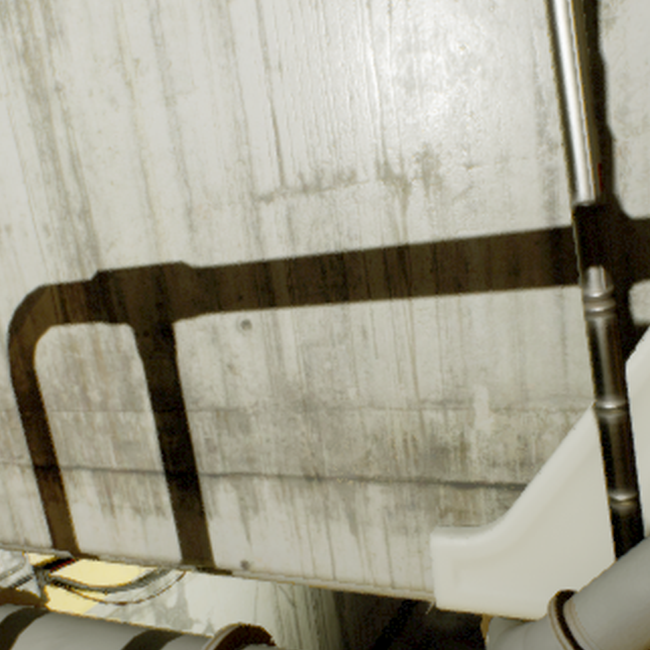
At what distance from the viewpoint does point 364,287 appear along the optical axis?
2.35m

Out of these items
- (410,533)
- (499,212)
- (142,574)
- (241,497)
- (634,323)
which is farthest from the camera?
(142,574)

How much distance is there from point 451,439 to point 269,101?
4.46 feet

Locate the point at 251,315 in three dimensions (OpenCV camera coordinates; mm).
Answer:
(-278, -16, 2595)

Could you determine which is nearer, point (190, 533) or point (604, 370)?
point (604, 370)

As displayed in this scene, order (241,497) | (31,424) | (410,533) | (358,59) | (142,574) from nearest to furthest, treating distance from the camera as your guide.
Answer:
(358,59)
(410,533)
(241,497)
(31,424)
(142,574)

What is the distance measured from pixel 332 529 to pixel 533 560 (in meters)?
0.84

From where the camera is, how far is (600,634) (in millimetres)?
1749

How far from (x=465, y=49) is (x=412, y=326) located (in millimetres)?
882

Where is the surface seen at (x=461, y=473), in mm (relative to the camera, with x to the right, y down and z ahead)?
(505, 554, 2284)

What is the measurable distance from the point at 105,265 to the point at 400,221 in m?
1.35

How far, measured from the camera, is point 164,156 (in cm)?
266

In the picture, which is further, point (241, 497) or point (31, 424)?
point (31, 424)

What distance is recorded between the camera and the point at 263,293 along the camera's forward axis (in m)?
2.55

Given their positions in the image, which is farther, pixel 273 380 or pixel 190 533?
pixel 190 533

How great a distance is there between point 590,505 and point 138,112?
2.21 metres

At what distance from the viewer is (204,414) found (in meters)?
2.78

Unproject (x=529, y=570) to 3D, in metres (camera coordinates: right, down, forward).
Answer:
(0.72, 0.86, 2.11)

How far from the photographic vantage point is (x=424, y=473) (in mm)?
2350

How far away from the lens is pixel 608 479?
192cm

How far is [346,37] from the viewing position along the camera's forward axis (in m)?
2.25

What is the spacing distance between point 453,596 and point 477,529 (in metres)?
0.27

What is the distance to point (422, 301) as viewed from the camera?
2259mm
